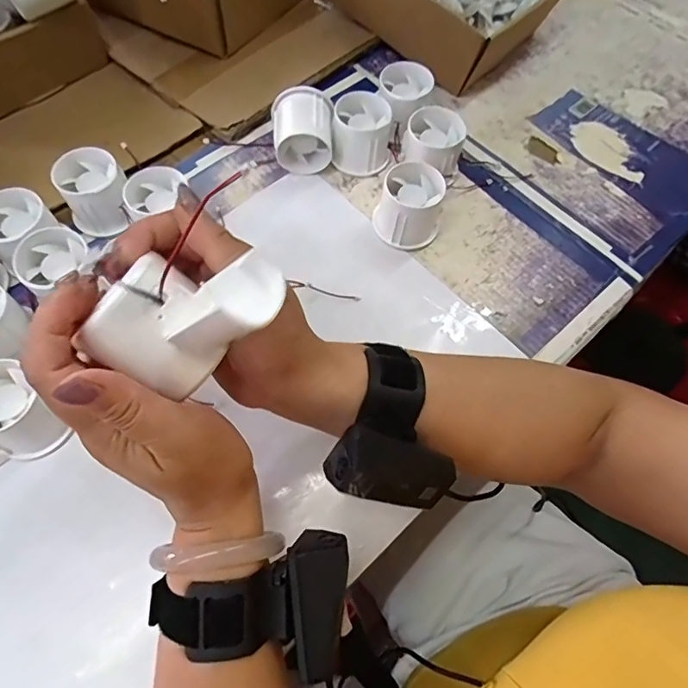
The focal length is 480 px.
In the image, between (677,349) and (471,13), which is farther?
(677,349)

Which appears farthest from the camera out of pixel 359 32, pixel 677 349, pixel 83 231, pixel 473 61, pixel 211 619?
pixel 677 349

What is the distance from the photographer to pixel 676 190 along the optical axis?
0.47 m

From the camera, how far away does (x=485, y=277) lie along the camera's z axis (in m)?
0.42

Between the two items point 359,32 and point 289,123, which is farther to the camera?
point 359,32

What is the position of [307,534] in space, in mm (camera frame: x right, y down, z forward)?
(-21, 109, 275)

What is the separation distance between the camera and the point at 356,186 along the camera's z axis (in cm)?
45.0

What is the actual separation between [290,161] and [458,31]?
0.20m

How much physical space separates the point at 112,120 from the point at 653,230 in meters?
0.54

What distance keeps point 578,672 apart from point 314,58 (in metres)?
0.56

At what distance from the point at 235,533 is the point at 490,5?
563 mm

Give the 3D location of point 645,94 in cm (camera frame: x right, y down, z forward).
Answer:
(33.4, -27.7, 53.3)

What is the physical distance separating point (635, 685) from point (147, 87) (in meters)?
0.61

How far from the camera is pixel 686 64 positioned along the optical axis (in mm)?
553

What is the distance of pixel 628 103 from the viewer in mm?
527

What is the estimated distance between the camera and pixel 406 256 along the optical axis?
1.369ft

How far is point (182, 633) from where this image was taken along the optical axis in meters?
0.23

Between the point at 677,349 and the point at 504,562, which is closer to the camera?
the point at 504,562

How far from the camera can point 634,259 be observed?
42.9 centimetres

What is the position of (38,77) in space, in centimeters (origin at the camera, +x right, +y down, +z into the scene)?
(-31.1, -27.1, 48.8)

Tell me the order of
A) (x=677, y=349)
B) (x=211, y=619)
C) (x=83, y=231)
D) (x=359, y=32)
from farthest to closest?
(x=677, y=349) → (x=359, y=32) → (x=83, y=231) → (x=211, y=619)

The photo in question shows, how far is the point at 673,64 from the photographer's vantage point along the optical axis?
0.55m

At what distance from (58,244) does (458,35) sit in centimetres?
40.5
